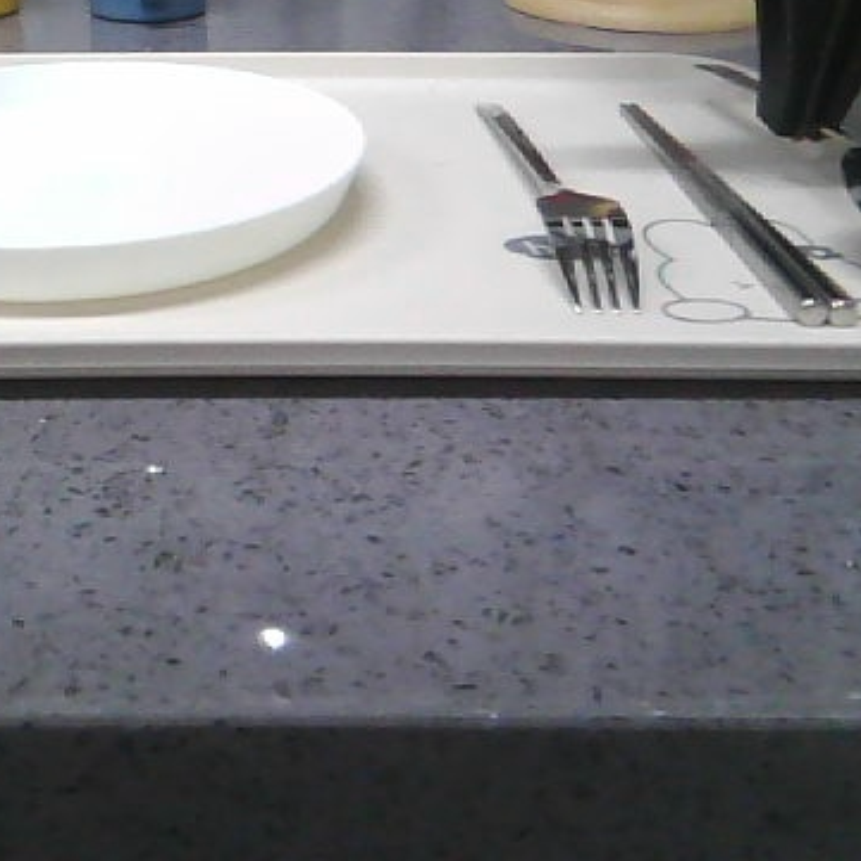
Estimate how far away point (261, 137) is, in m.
0.431
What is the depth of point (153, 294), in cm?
30.6
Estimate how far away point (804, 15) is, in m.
0.354
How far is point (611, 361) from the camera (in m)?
0.263
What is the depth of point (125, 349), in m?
0.262
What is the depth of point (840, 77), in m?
0.367
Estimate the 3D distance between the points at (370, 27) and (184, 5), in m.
0.182
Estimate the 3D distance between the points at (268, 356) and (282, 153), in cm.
16.8
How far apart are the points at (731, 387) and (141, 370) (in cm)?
13.6
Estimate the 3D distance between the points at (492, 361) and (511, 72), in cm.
26.8
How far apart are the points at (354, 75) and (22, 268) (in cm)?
24.9
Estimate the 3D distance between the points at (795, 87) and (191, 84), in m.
0.212
